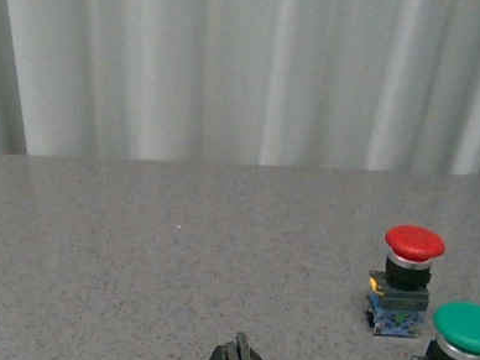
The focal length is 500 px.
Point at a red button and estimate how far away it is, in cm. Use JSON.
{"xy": [412, 243], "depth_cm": 32.9}
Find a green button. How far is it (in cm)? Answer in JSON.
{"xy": [470, 327], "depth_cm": 25.6}
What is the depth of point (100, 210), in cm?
54.1
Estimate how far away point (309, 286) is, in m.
0.419
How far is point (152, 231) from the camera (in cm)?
49.9
